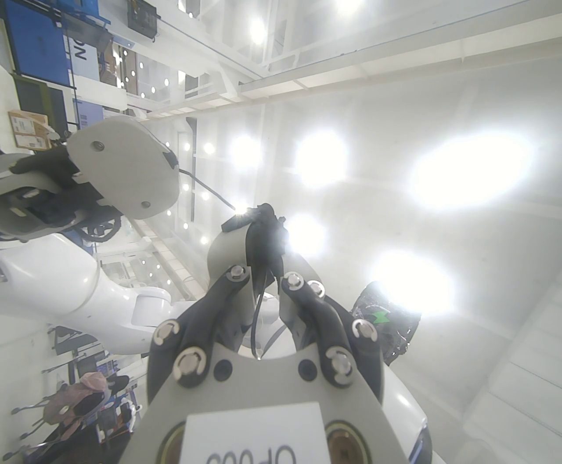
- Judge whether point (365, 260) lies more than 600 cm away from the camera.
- no
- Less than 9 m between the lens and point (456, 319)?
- yes
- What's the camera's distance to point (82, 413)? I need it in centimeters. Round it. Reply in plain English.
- From where the picture was taken, point (82, 413) is about 264 cm away.
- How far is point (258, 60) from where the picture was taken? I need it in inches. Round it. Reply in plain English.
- Point (258, 60) is at a depth of 187 in.
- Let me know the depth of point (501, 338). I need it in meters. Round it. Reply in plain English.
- The distance from the camera to point (501, 338) is 3.40 m.
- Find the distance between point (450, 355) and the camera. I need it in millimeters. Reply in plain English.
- Point (450, 355) sits 3784 mm from the camera.
